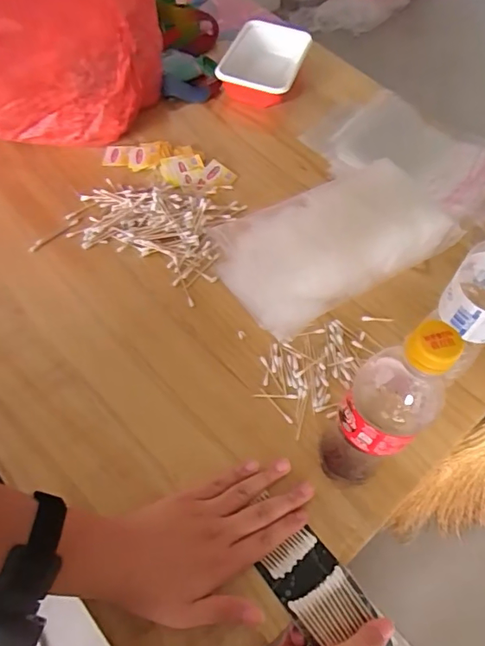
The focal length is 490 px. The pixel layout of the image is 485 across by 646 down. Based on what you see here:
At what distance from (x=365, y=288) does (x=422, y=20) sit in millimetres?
1587

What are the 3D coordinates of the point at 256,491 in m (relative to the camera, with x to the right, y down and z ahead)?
(0.013, 0.158, 0.457)

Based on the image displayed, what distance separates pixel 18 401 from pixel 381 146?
570 millimetres

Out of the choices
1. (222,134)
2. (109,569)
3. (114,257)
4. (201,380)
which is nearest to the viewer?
(109,569)

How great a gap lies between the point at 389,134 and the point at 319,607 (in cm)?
60.2

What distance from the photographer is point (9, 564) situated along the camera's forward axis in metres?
0.344

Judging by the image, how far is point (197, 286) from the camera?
0.593 metres

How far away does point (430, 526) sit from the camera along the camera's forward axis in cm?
91.4

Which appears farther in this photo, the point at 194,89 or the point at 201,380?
the point at 194,89

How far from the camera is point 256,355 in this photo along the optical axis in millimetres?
541

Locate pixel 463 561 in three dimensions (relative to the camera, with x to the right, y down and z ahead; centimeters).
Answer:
(41.6, 44.9, 90.5)

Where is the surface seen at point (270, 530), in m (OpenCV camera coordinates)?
(0.025, 0.186, 0.435)

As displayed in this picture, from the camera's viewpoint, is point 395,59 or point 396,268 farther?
point 395,59

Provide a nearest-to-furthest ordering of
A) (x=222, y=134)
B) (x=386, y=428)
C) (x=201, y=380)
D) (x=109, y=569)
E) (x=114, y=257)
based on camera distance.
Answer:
(x=386, y=428)
(x=109, y=569)
(x=201, y=380)
(x=114, y=257)
(x=222, y=134)

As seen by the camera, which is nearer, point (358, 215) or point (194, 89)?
point (358, 215)

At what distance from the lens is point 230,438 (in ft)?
1.625

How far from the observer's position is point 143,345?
55.4 cm

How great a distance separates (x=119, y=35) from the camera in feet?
2.086

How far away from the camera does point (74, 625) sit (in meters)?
0.820

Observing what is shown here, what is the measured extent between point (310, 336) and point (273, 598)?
26.7 cm

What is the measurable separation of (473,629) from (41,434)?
834 millimetres

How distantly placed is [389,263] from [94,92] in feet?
1.469

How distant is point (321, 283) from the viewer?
0.561 meters
